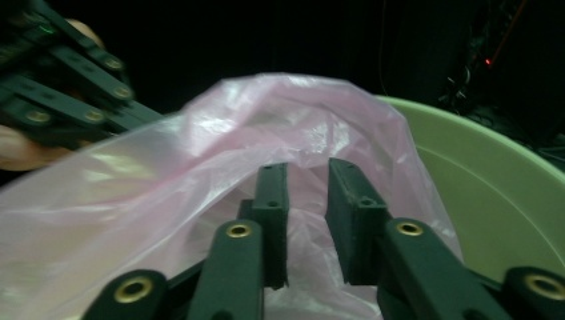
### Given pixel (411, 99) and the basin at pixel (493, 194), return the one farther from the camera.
pixel (411, 99)

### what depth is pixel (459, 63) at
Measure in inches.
61.4 inches

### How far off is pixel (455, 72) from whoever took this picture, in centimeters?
157.0 centimeters

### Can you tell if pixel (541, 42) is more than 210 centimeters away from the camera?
no

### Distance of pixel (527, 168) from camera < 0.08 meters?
no

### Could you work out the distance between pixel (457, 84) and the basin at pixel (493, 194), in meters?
1.707 meters

